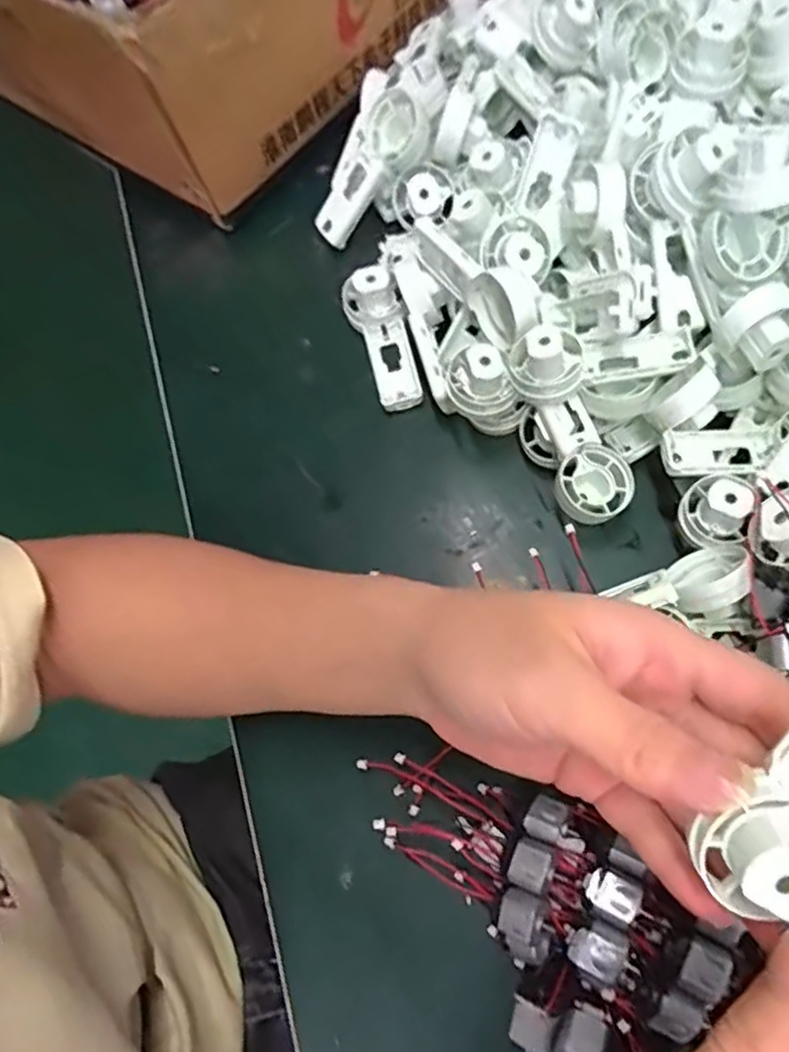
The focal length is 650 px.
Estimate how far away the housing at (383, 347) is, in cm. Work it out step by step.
Edges: (359, 268), (411, 409)
True size ≈ 8.9 cm
Size in the image = sqrt((411 - 359)^2 + (409 - 268)^2) = 150 px
Distance from the camera = focal length * true size / size in the image = 650 * 8.9 / 150 = 38.6 cm
